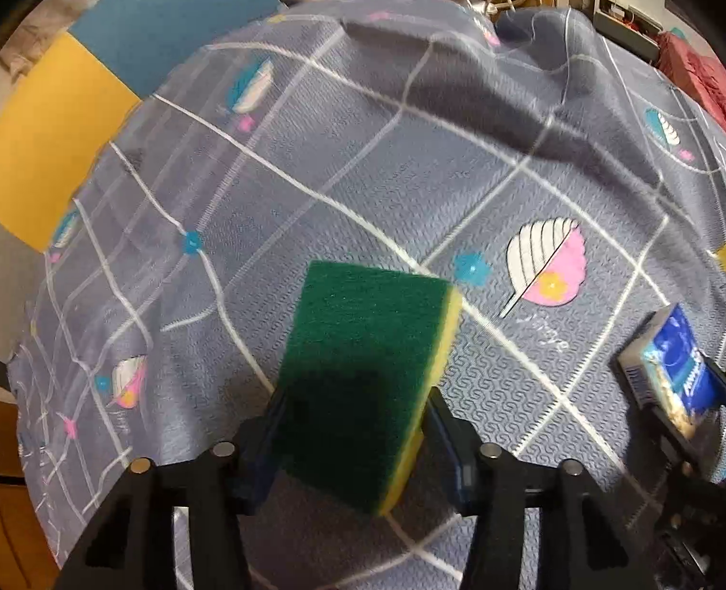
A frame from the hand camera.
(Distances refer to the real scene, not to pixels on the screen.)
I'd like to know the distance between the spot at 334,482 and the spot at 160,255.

around 0.284 meters

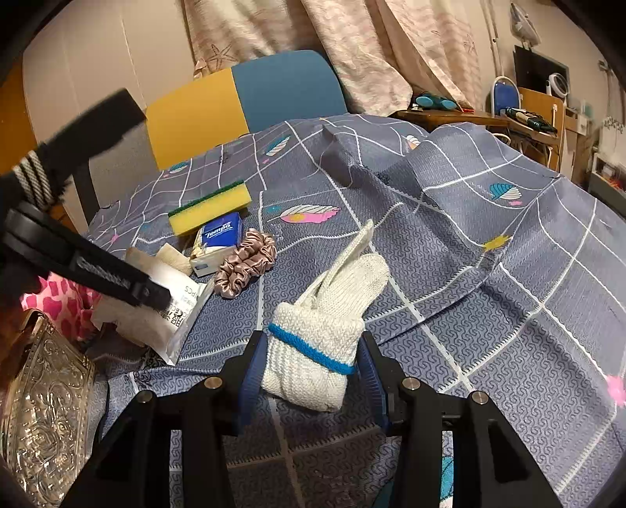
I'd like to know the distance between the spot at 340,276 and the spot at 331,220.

around 0.132 meters

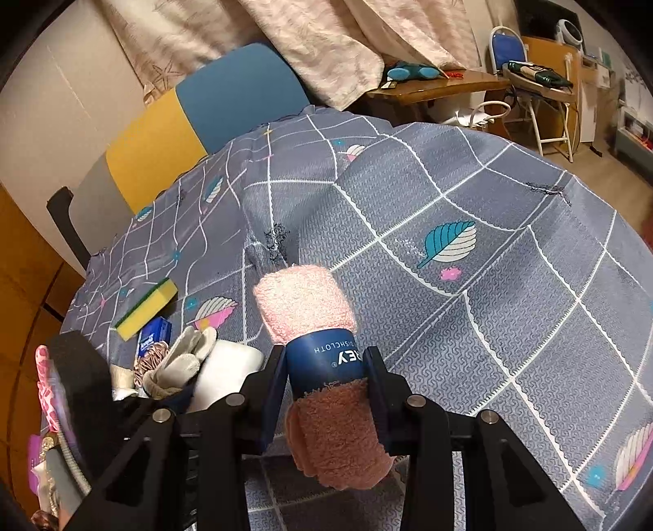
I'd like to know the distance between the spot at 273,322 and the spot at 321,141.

around 0.379 meters

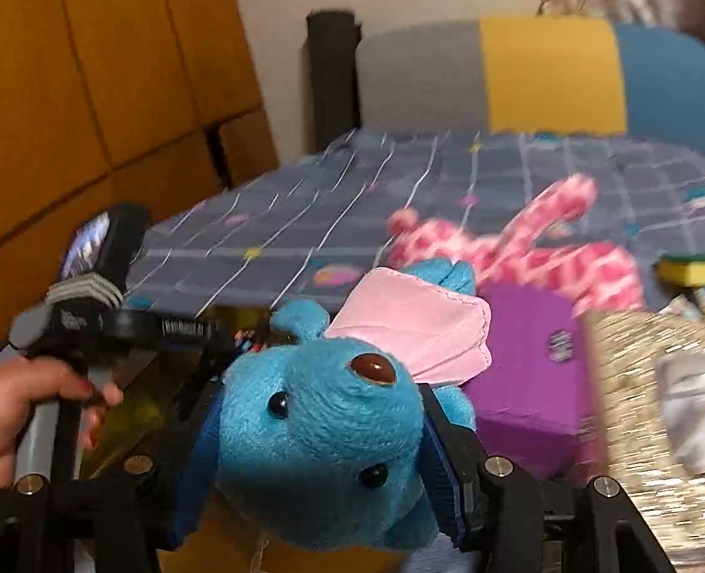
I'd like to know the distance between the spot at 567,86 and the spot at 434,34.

around 0.384 meters

